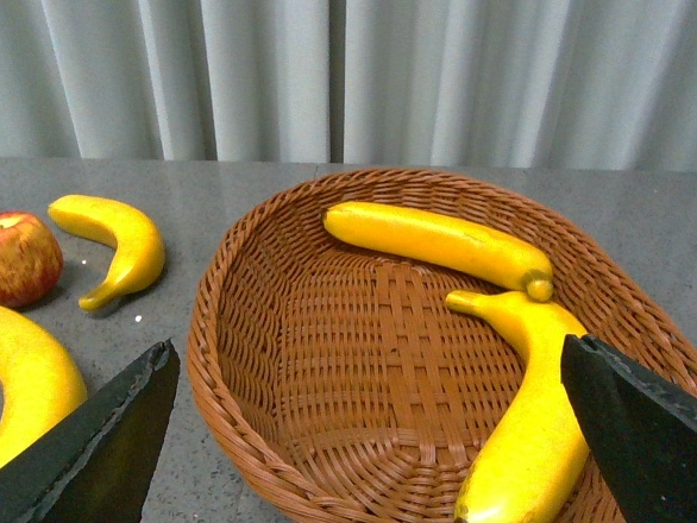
An arrow in the image starts at the red apple and ends at the short banana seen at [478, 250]. Ignoring vertical movement, which way does it point, right or left?
a. left
b. right
Answer:
b
If I put my fingers on the right side of the red apple, from the camera's view, are they between the red apple and the short banana?
a. yes
b. no
Answer:
a
